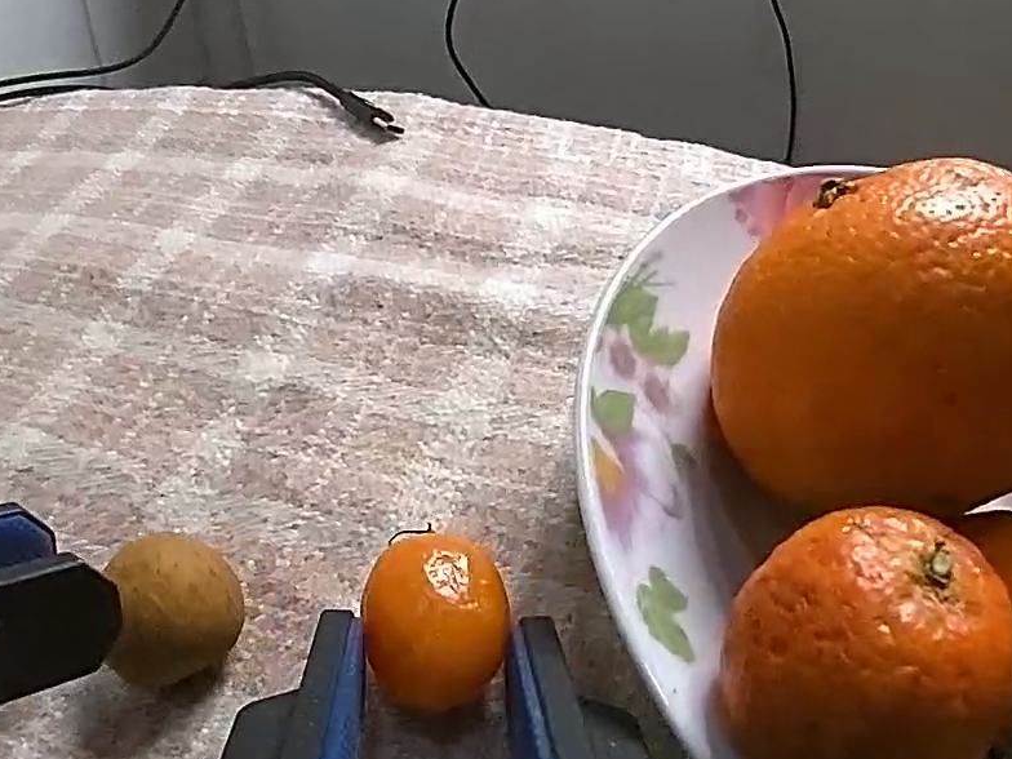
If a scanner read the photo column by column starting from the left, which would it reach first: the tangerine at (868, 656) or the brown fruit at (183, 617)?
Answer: The brown fruit.
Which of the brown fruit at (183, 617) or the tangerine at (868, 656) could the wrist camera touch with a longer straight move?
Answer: The brown fruit.
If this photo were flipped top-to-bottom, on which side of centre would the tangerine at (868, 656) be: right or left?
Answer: Right.
